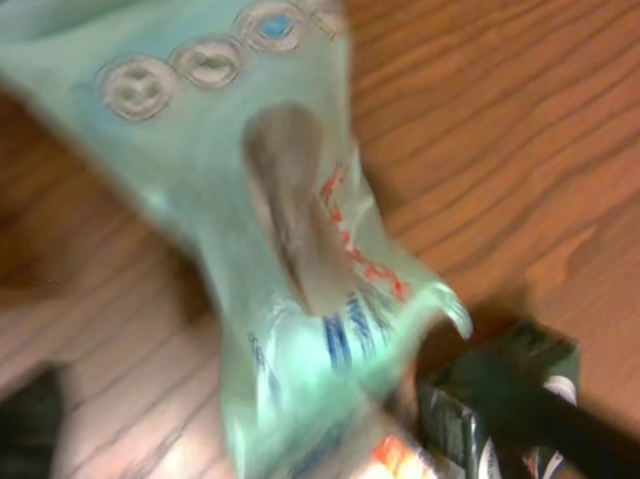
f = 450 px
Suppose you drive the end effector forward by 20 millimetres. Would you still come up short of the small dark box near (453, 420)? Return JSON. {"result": true}
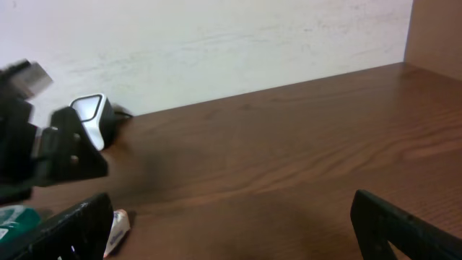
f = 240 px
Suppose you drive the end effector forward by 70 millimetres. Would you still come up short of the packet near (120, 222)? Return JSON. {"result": true}
